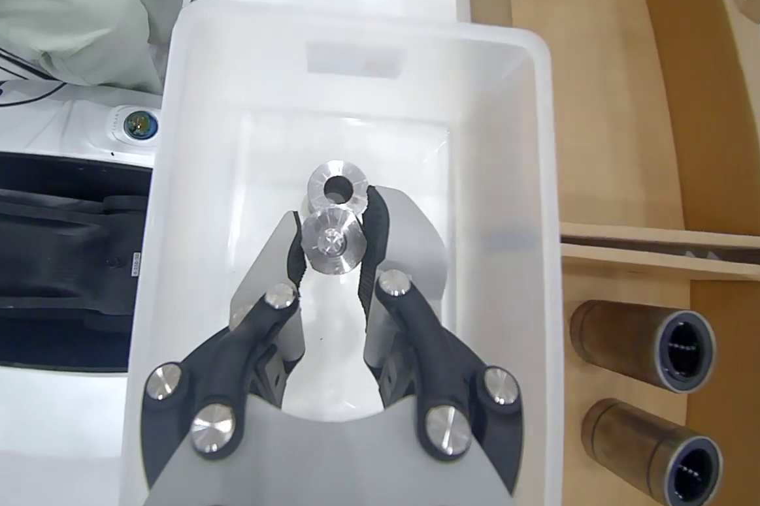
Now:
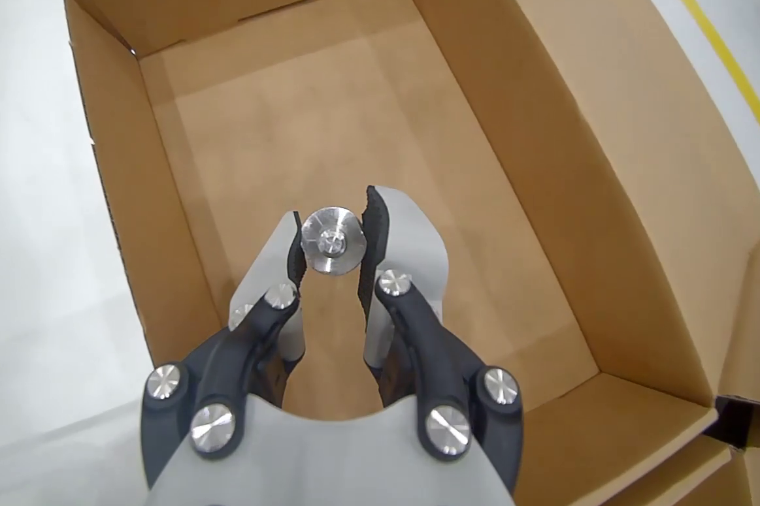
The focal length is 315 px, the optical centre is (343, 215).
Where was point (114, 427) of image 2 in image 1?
[385, 126]
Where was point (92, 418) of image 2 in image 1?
[372, 115]
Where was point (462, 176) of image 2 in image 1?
[643, 90]
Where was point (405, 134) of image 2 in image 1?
[617, 49]
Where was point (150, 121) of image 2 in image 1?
out of view
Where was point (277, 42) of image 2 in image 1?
out of view
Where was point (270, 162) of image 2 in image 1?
[532, 22]
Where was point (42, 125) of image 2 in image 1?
out of view
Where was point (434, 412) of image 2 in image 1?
on the gripper
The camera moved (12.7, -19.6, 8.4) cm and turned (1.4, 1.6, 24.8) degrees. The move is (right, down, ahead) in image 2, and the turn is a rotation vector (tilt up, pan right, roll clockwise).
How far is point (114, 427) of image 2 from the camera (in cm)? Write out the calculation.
Match in image 1: (385, 126)
Lens distortion: too large to triangulate
Depth ~ 17.4 cm
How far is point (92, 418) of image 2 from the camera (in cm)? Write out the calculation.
Match in image 1: (372, 115)
Lens distortion: too large to triangulate
Depth ~ 17.4 cm
